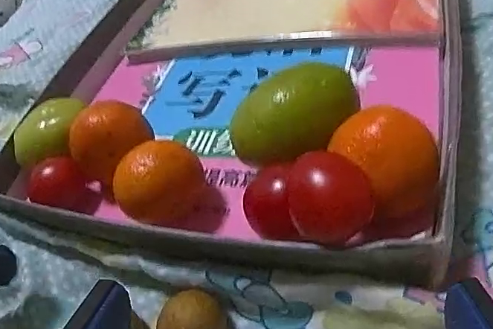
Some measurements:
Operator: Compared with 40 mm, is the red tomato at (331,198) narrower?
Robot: Yes
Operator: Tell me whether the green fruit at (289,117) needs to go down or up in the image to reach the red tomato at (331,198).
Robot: Down
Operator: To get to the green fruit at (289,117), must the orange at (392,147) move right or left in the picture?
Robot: Left
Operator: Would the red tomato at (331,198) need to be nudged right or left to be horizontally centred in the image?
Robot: Left
